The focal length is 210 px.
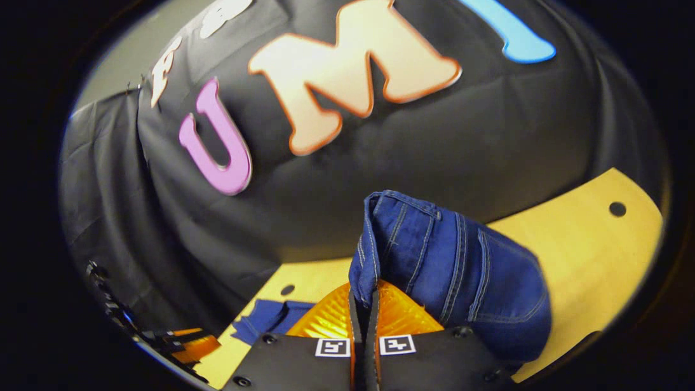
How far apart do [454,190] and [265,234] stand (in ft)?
1.701

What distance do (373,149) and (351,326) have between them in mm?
370

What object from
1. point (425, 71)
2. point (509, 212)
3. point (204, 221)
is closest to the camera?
point (425, 71)

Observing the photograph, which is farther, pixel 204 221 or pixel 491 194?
pixel 204 221

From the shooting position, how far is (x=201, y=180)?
1.568 ft

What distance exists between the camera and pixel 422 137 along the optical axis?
0.371 metres

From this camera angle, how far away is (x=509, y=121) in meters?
0.309

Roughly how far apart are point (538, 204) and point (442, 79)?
434mm

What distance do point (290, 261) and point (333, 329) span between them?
0.558 m

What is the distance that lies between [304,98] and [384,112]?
0.164 m

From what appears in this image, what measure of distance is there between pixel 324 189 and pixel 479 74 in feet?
1.471

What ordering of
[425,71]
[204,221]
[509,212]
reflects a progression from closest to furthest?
[425,71] → [509,212] → [204,221]

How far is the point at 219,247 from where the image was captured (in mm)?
560

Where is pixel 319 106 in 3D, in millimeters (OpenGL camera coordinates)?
(-58, 200, -370)

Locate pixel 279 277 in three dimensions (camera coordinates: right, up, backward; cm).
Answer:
(-20.4, -27.5, -54.1)

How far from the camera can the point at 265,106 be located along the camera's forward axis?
0.384 m

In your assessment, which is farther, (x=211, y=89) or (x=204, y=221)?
(x=204, y=221)

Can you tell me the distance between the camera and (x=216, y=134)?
0.431 m

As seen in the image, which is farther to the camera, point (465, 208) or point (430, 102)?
point (465, 208)

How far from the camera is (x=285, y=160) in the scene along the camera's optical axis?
1.447ft

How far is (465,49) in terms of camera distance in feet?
0.846

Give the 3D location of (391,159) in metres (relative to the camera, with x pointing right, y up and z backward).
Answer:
(0.089, 0.083, -0.407)

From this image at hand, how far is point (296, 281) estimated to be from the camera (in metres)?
0.488
